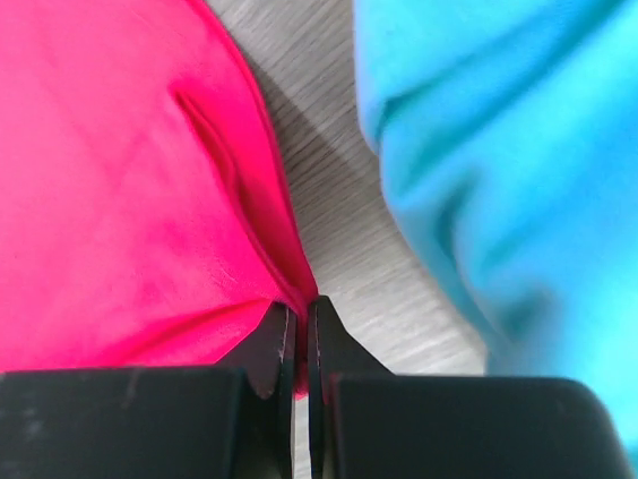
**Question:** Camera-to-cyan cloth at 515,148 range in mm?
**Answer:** approx. 71mm

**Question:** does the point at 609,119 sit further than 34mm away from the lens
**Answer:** yes

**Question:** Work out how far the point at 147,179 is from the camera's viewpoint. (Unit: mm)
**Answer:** approx. 201mm

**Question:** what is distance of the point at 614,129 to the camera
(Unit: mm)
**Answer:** approx. 67mm

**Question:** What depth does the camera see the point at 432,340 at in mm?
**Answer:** approx. 197mm

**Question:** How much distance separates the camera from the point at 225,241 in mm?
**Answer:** approx. 193mm

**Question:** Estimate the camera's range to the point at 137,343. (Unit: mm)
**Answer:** approx. 218mm

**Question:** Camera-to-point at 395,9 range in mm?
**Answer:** approx. 69mm

